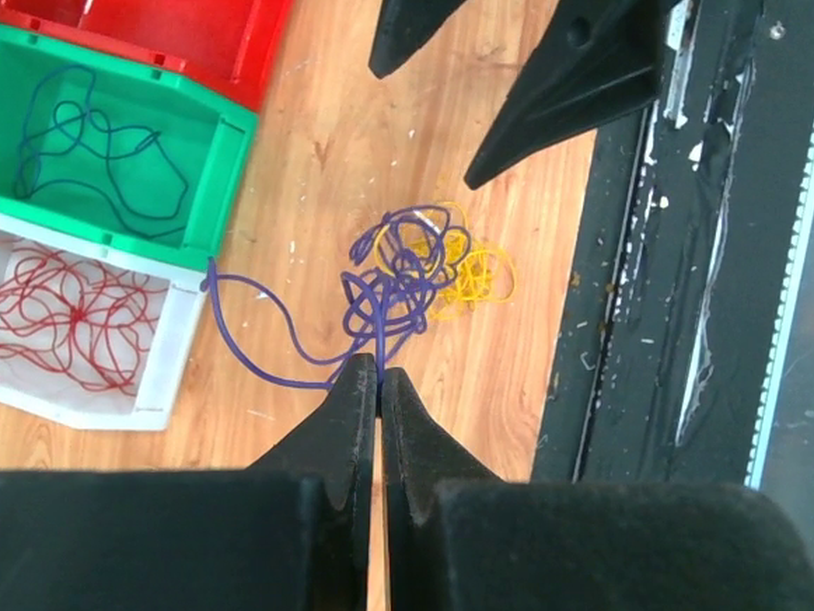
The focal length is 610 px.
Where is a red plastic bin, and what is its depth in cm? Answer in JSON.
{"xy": [180, 11], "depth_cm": 47.1}
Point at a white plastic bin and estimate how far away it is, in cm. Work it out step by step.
Location: (38, 390)
Endpoints: (22, 410), (73, 237)
Size in pixels = √((73 - 22)² + (410 - 237)²) = 180 px
True size ≈ 12.0 cm
Depth = focal length · true size / size in pixels = 610 · 12.0 / 180 = 40.7 cm
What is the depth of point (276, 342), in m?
0.47
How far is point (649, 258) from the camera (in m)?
0.46
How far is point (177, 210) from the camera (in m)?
0.47
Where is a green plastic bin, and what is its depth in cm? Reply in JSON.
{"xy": [101, 147], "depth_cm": 47.2}
